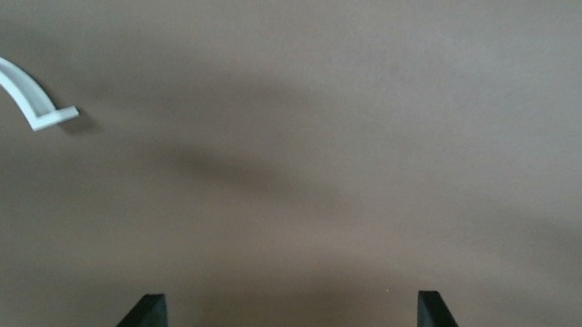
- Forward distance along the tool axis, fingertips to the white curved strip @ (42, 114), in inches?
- 6.7 in
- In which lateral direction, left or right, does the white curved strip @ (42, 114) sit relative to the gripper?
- Left
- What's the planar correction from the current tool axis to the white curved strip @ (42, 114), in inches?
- 8.2 in to the left and 2.7 in up
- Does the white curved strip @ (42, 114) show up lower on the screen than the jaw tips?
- No
